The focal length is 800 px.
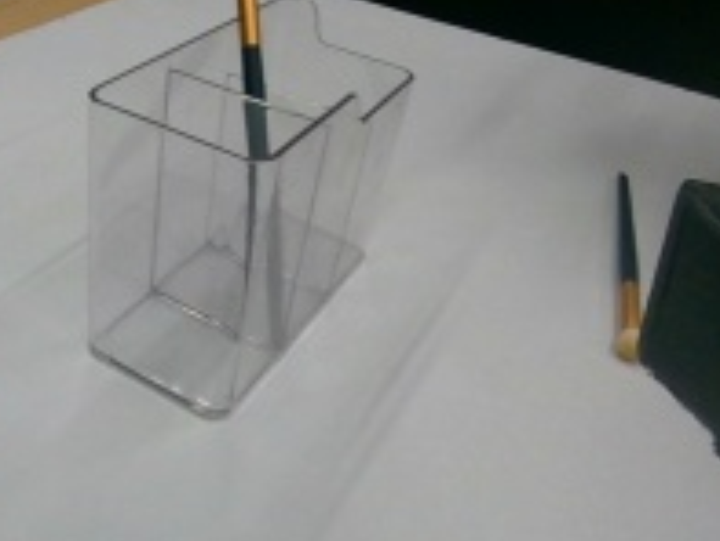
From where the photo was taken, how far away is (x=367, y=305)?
0.34m

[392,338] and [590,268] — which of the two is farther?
[590,268]

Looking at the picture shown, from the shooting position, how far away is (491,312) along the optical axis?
349 mm

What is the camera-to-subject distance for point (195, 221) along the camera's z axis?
22.6 cm

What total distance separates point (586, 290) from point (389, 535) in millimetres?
171

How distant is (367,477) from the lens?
265 mm

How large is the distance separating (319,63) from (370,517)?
7.00 inches

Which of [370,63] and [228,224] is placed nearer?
[228,224]

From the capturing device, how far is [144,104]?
9.68 inches

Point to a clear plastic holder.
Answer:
(246, 235)

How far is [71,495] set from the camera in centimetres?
23.2

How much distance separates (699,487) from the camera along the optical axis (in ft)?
0.97

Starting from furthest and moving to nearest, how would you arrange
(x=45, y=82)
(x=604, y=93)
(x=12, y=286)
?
(x=604, y=93) > (x=45, y=82) > (x=12, y=286)

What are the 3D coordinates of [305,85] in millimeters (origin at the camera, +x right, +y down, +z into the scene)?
(-23, -77, 332)

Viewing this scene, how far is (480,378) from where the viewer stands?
12.44 inches

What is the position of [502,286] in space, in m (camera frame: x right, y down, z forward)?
(0.060, 0.007, 0.367)

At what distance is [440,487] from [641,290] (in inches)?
6.35

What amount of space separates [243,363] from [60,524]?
0.251 ft
